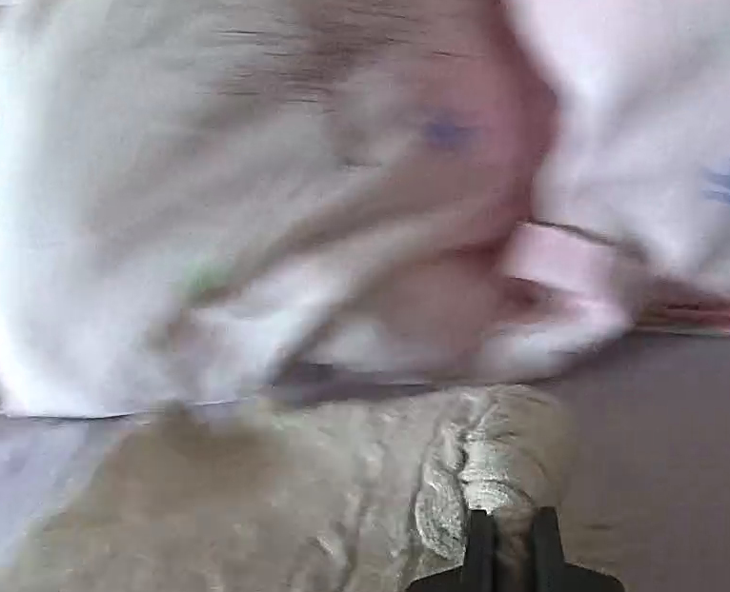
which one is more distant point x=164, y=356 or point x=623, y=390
point x=164, y=356
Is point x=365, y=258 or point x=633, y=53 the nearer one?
point x=633, y=53
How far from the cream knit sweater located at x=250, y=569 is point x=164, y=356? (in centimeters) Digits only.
18.0
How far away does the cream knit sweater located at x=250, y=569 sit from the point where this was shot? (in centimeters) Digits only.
16.7
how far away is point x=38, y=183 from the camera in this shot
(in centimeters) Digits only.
30.6
